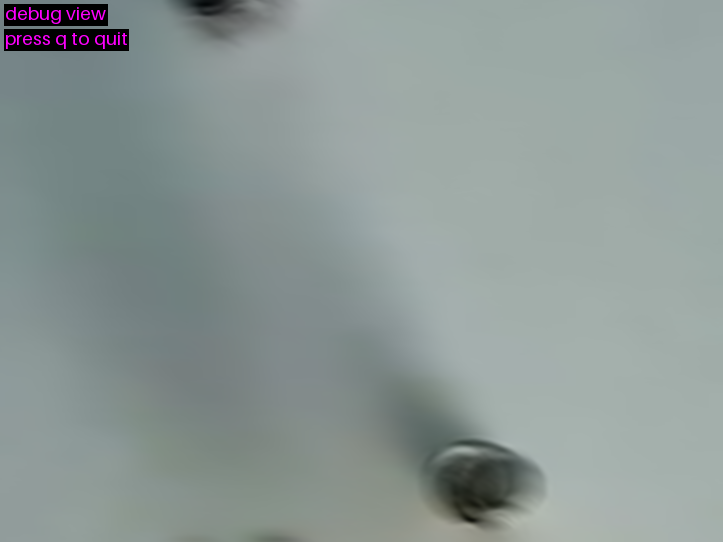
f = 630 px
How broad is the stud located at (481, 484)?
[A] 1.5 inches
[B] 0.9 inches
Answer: [B] 0.9 inches
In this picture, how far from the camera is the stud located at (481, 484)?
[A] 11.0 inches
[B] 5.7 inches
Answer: [B] 5.7 inches
